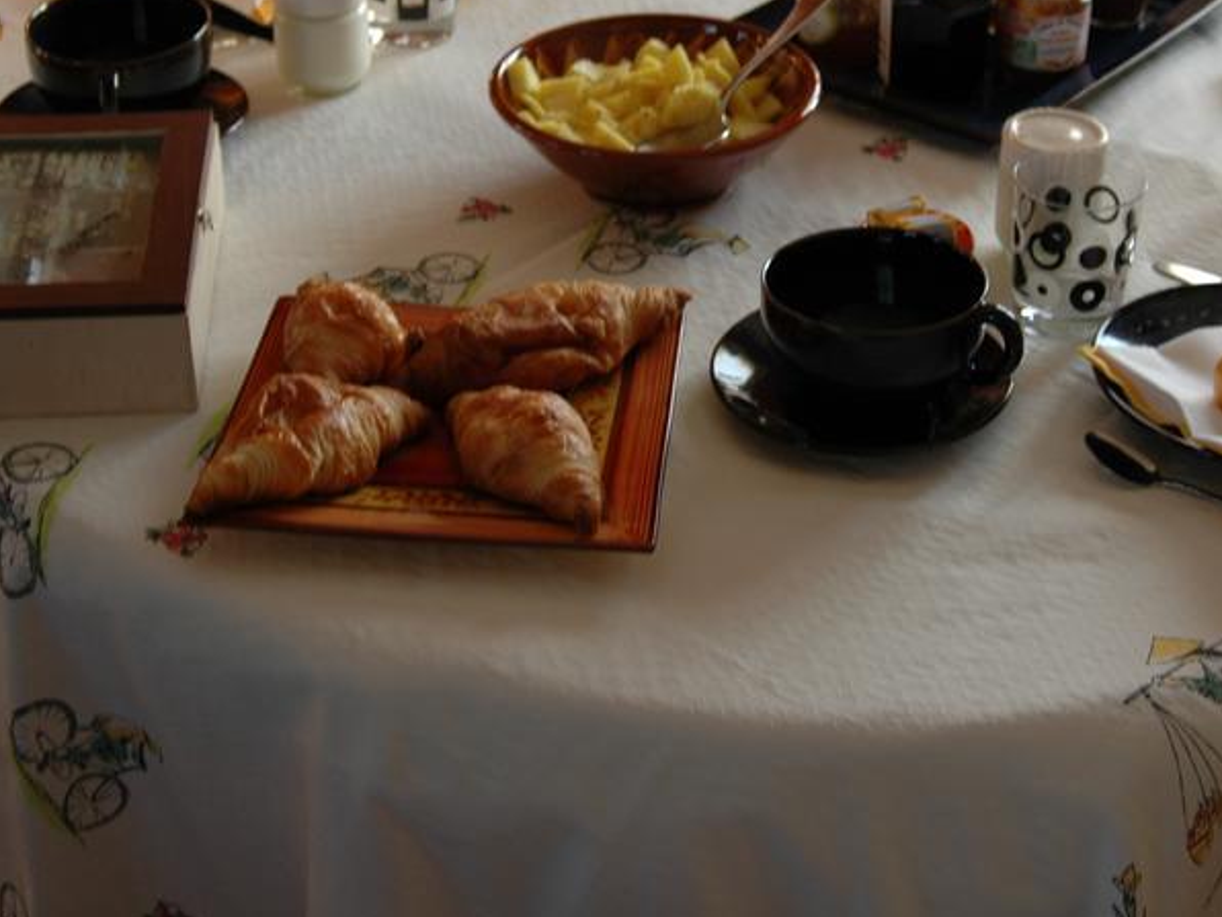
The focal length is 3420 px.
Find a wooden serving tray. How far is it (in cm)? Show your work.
Location: (484, 515)
Endpoints: (208, 520), (665, 448)
Size in pixels = √((665 - 208)² + (520 - 448)²) = 463 px
Real size ≈ 23.6 cm
Distance = focal length × real size / size in pixels = 3420 × 23.6 / 463 = 174.3 cm
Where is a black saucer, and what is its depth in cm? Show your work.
Location: (841, 407)
Endpoints: (712, 376), (981, 427)
Size in pixels = √((981 - 712)² + (427 - 376)²) = 274 px
Real size ≈ 14.4 cm
Distance = focal length × real size / size in pixels = 3420 × 14.4 / 274 = 179.7 cm
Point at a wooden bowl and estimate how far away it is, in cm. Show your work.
Location: (657, 163)
Endpoints: (489, 95), (810, 111)
Size in pixels = √((810 - 489)² + (111 - 95)²) = 321 px
Real size ≈ 19.0 cm
Distance = focal length × real size / size in pixels = 3420 × 19.0 / 321 = 202.4 cm
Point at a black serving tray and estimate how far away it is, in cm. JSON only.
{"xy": [1061, 91], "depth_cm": 215.5}
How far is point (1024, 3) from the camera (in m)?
2.152
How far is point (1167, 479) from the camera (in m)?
1.781
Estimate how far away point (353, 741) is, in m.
1.644
